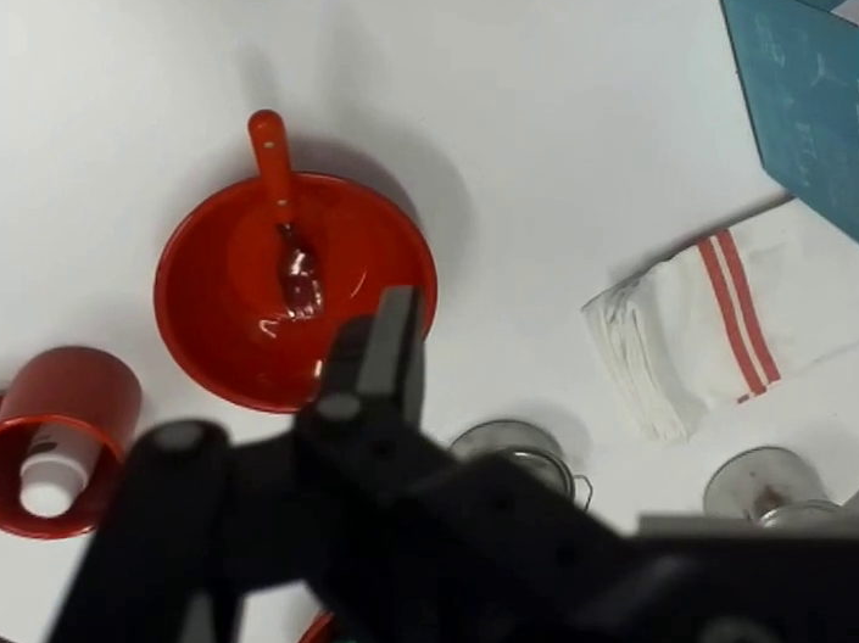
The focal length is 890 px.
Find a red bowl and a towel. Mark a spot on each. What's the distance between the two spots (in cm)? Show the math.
Red bowl: at (249, 352), depth ≈ 56.6 cm
Towel: at (774, 294), depth ≈ 64.6 cm
Offset across the image ≈ 35.9 cm
Depth offset = 64.6 - 56.6 = 8.0 cm
Total distance = sqrt(offset across the image^2 + depth offset^2) = sqrt(35.9^2 + 8.0^2) = 36.8 cm
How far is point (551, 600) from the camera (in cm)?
8.0
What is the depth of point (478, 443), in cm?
65.2
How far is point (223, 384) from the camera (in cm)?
54.1
